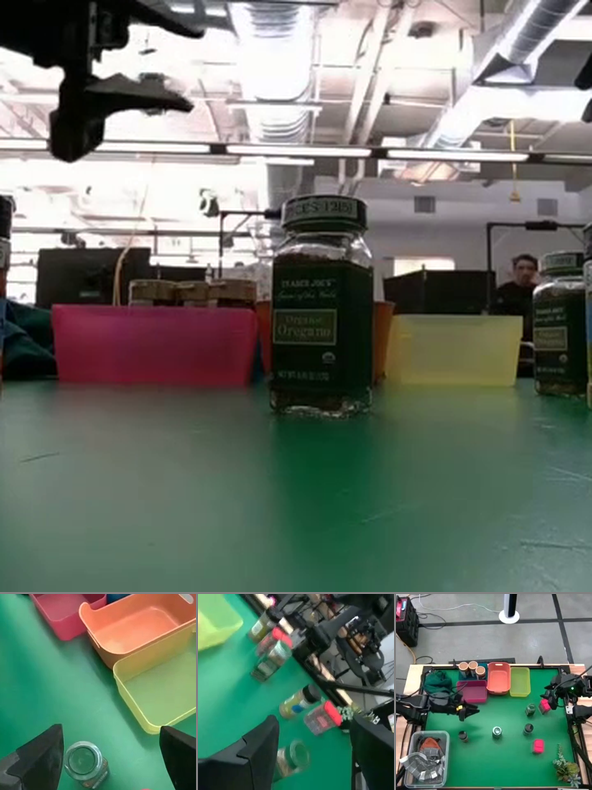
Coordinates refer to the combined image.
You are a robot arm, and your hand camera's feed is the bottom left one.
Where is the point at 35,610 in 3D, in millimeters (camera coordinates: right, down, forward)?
(-150, -196, 520)

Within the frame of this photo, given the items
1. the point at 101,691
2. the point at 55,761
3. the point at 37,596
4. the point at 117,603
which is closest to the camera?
the point at 55,761

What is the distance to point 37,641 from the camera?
473 mm

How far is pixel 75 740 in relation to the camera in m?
0.361

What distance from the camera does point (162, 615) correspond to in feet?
1.535

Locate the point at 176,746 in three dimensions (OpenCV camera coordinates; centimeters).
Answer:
(3.3, 2.3, 9.1)

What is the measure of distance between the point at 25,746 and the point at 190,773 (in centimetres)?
6.3

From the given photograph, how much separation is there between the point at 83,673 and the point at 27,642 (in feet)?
0.514

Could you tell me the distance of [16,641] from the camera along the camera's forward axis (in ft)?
1.567

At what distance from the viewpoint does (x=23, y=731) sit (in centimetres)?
37.6

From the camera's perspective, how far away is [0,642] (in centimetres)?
48.1

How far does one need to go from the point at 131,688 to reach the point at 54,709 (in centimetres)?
14.5

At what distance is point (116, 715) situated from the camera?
0.376m

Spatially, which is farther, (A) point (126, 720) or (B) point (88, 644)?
(B) point (88, 644)

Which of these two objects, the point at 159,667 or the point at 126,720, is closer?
the point at 126,720

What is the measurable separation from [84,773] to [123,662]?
0.189 meters

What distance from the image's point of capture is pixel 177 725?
359 millimetres
